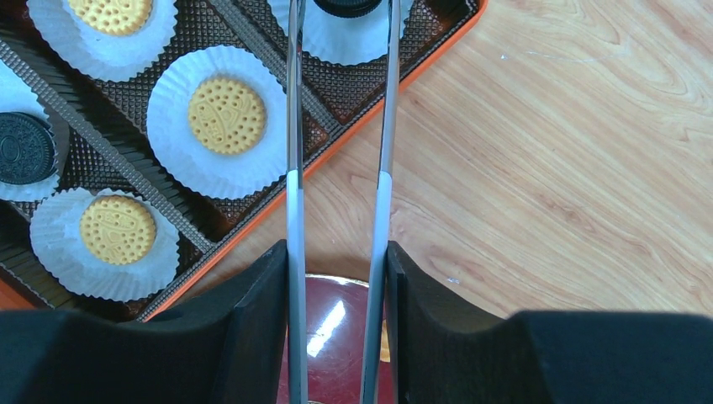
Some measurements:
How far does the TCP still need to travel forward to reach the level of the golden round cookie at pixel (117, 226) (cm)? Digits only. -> 6
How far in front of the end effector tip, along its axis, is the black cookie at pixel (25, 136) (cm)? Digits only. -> 10
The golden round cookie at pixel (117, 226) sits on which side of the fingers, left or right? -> left
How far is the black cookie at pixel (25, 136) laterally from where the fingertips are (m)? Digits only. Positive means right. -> -0.20
